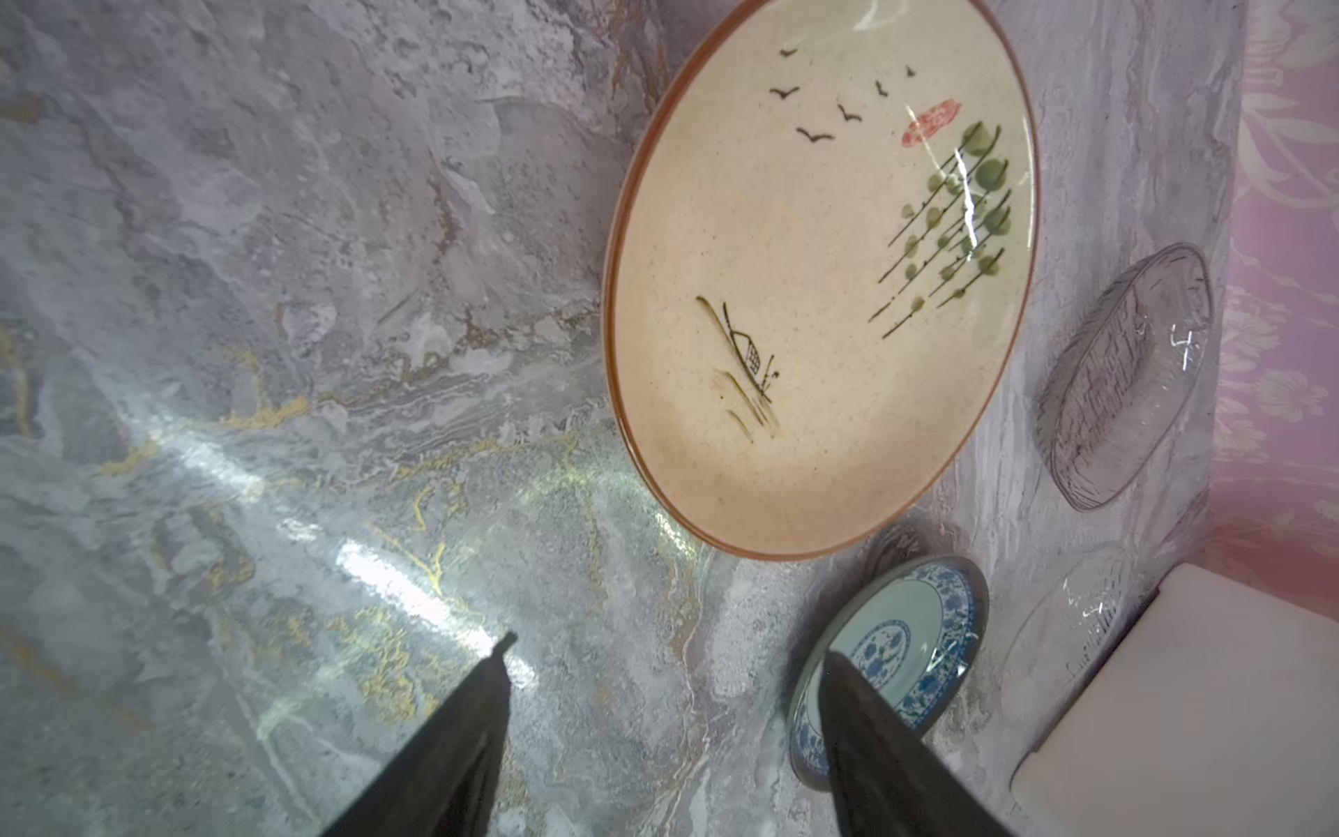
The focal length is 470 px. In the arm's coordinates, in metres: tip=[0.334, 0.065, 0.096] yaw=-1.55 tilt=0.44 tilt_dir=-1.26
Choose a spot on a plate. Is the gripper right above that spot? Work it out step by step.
Plate: at (820, 259)
Going straight down, the gripper lands at: (560, 485)
Error right in the picture ≈ 0.101 m
Error up in the picture ≈ 0.071 m
Picture right, in the arm's axes = (cos(yaw), sin(yaw)) = (cos(-1.55), sin(-1.55)) = (0.021, -1.000)
Picture up, in the arm's axes = (-sin(yaw), cos(yaw)) = (1.000, 0.021)
Move = error right × picture right + error up × picture up = 0.101 × (0.021, -1.000) + 0.071 × (1.000, 0.021) = (0.073, -0.100) m
New position = tip + move = (0.334, 0.065) + (0.073, -0.100) = (0.407, -0.035) m
Length of the move = √(0.073² + (-0.100)²) = 0.124 m
Lined up (within 0.02 m)? 0.124 ≥ 0.02, so no
